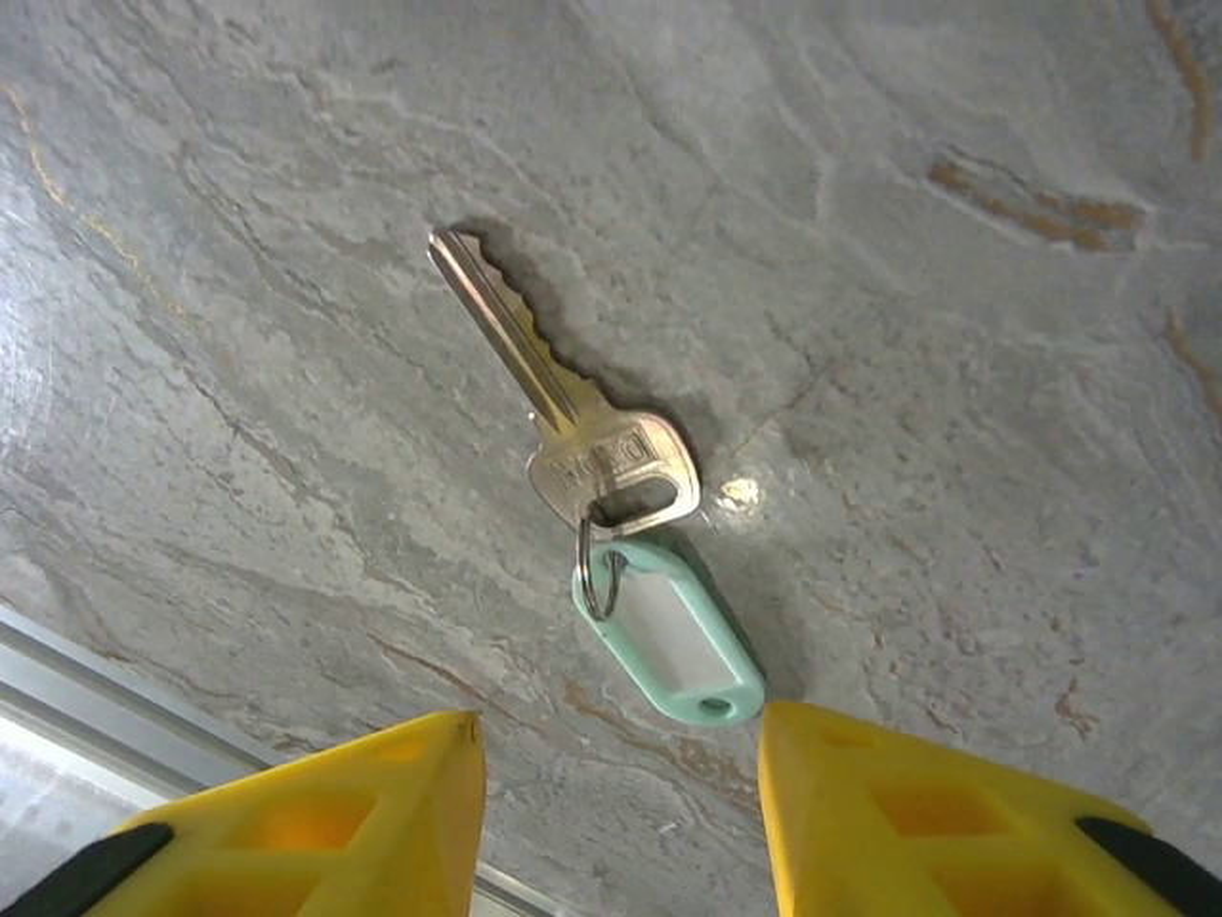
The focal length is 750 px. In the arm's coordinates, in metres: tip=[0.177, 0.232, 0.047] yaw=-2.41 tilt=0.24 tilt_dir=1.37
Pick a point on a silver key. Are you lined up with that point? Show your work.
Silver key: at (564, 411)
Where the gripper would land: (658, 570)
Gap right in the picture ≈ -0.014 m
Gap up in the picture ≈ 0.028 m
Picture right, in the arm's axes = (cos(yaw), sin(yaw)) = (cos(-2.41), sin(-2.41)) = (-0.744, -0.668)
Picture up, in the arm's axes = (-sin(yaw), cos(yaw)) = (0.668, -0.744)
Move = gap right × picture right + gap up × picture up = -0.014 × (-0.744, -0.668) + 0.028 × (0.668, -0.744) = (0.029, -0.011) m
Goal = tip + move = (0.177, 0.232) + (0.029, -0.011) = (0.206, 0.221) m
Length of the move = √(0.029² + (-0.011)²) = 0.031 m
Lined up (within 0.02 m)? 0.031 ≥ 0.02, so no
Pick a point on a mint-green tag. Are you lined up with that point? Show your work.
Mint-green tag: at (669, 631)
Where the gripper would land: (658, 570)
Gap right in the picture ≈ 0.002 m
Gap up in the picture ≈ -0.015 m
Picture right, in the arm's axes = (cos(yaw), sin(yaw)) = (cos(-2.41), sin(-2.41)) = (-0.744, -0.668)
Picture up, in the arm's axes = (-sin(yaw), cos(yaw)) = (0.668, -0.744)
Move = gap right × picture right + gap up × picture up = 0.002 × (-0.744, -0.668) + (-0.015) × (0.668, -0.744) = (-0.012, 0.010) m
Goal = tip + move = (0.177, 0.232) + (-0.012, 0.010) = (0.165, 0.242) m
Length of the move = √((-0.012)² + 0.010²) = 0.016 m
Lined up (within 0.02 m)? 0.016 < 0.02, so yes
